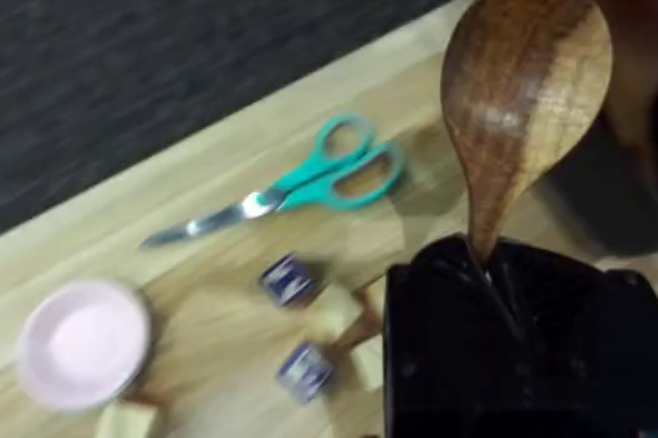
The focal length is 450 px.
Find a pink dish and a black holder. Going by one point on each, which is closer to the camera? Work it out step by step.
Pink dish: at (83, 345), depth ≈ 30.9 cm
Black holder: at (630, 177), depth ≈ 27.5 cm
Compare the depths: 27.5 < 30.9
Closer: black holder
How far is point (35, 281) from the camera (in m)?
0.326
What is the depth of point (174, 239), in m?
0.344
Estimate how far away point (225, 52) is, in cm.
128.1
